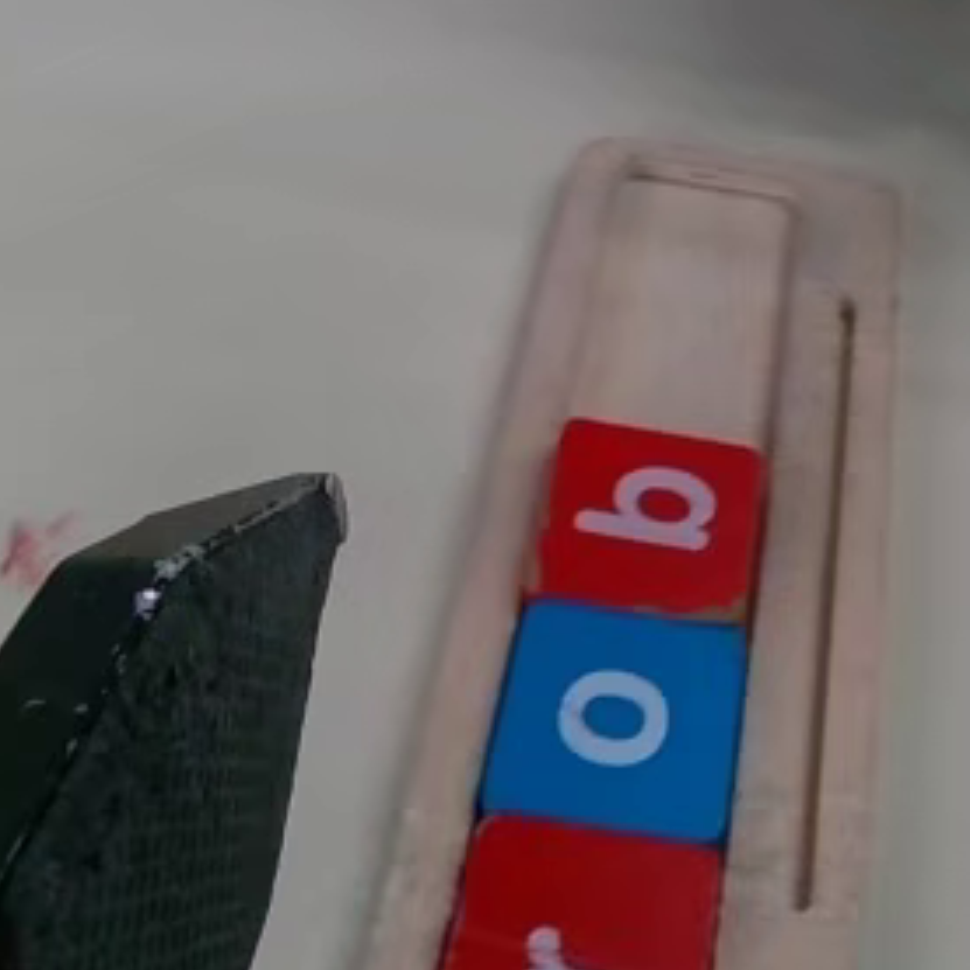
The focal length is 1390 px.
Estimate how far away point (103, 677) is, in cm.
6.7
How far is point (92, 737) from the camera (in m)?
0.065
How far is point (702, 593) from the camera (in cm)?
19.0
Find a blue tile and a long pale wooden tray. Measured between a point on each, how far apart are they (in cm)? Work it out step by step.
Blue tile: at (625, 705), depth ≈ 17.9 cm
Long pale wooden tray: at (709, 292), depth ≈ 23.0 cm
Difference across the image ≈ 5.9 cm
Depth difference = 23.0 - 17.9 = 5.1 cm
Straight-line distance = sqrt(difference across the image^2 + depth difference^2) = sqrt(5.9^2 + 5.1^2) = 7.8 cm
